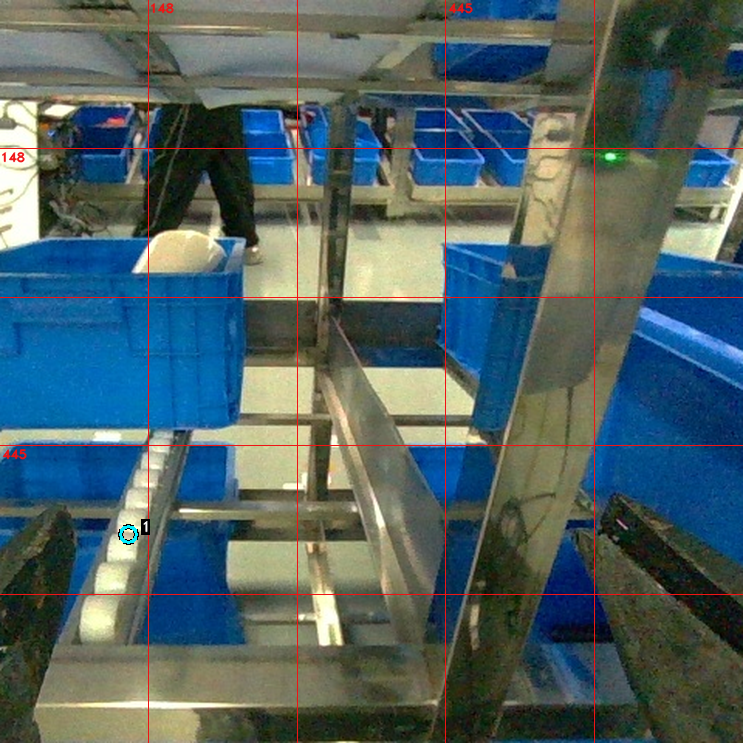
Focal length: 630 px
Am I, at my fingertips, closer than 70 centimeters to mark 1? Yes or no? Yes
